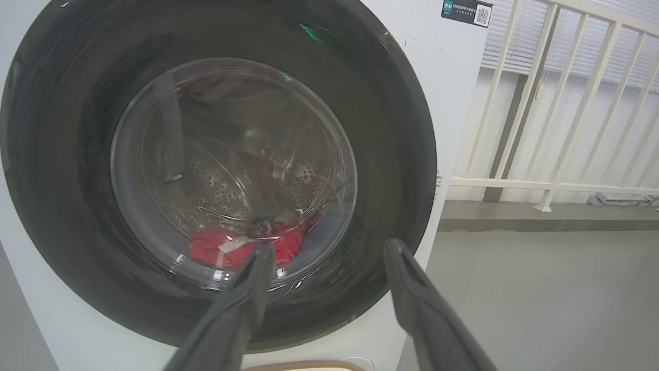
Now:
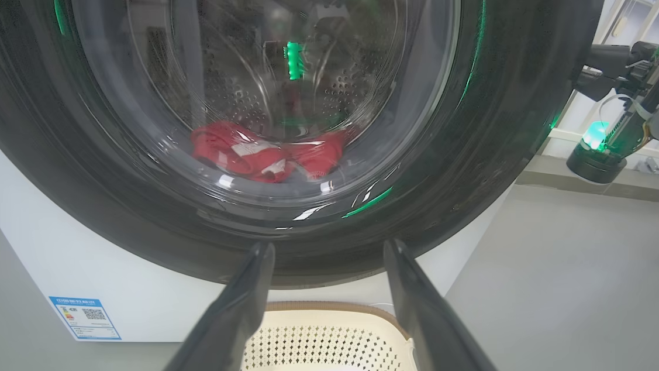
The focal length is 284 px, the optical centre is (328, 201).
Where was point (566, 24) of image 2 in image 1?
[419, 160]
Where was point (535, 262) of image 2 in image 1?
[499, 303]
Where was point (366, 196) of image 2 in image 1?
[319, 274]
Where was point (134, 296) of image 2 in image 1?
out of view
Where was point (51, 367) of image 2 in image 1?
out of view
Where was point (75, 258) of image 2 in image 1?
[96, 344]
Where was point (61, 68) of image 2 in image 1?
[101, 212]
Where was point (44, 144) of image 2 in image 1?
[87, 263]
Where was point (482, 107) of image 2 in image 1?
[381, 210]
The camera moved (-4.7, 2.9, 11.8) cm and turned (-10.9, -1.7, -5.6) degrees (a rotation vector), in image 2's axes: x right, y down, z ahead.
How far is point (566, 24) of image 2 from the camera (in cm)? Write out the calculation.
In image 1: (419, 160)
Lens distortion: too large to triangulate
Depth by eye ≈ 18.9 cm
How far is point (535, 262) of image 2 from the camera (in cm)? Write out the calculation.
In image 1: (499, 303)
Lens distortion: small
Without the rotation = (499, 303) rotated by (10.9, 1.7, 5.6) degrees = (493, 262)
Shift in x = 493 - 535 = -42 px
Pixels from centre = 493 - 328 = 165 px
Depth = (focal length · move right - pixels from centre · move ahead) / shift = (284 · (-4.7) - 165 · 11.8) / (-42) = (-1334.8 - 1947) / (-42) = -3281.8 / (-42) = 78.1 cm
